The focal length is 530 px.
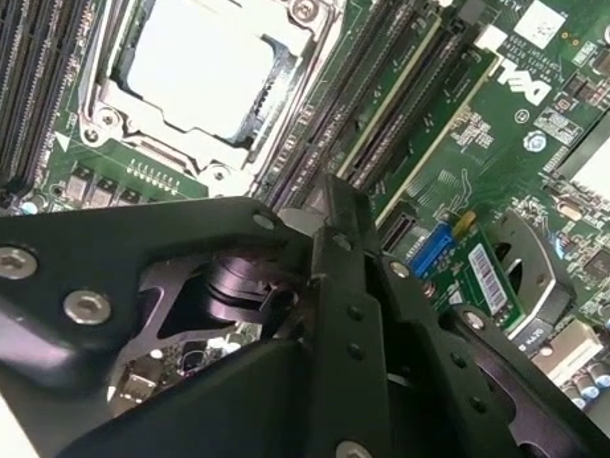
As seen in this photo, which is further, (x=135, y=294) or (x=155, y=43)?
(x=155, y=43)

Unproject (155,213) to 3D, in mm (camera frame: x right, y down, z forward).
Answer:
(-29, -3, 100)

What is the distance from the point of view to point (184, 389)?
0.240ft

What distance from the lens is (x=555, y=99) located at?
18.9 cm

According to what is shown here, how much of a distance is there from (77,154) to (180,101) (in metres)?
0.05

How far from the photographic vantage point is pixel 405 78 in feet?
0.61

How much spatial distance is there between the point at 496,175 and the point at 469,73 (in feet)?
0.18

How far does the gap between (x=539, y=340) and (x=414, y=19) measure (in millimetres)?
110

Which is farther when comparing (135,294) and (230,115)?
(230,115)

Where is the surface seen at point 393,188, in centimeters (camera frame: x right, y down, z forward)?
(3.2, -1.5, 19.3)

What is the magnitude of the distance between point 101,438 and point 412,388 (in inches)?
2.21

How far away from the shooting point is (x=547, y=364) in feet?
0.78

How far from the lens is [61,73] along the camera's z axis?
0.19 meters

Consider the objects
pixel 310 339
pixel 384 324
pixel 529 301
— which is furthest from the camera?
pixel 529 301

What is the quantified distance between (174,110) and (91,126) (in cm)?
3.6

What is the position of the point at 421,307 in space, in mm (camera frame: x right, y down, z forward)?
(27, 18, 120)

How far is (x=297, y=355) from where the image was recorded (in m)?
0.09

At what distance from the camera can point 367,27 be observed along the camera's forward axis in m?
0.18

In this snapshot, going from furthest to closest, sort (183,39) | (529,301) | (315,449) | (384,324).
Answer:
(183,39) > (529,301) > (384,324) > (315,449)

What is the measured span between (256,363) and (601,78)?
0.17 m

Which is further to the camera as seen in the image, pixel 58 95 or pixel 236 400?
pixel 58 95

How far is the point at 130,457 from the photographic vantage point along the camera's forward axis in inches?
2.36

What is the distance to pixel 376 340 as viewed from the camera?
0.09 metres
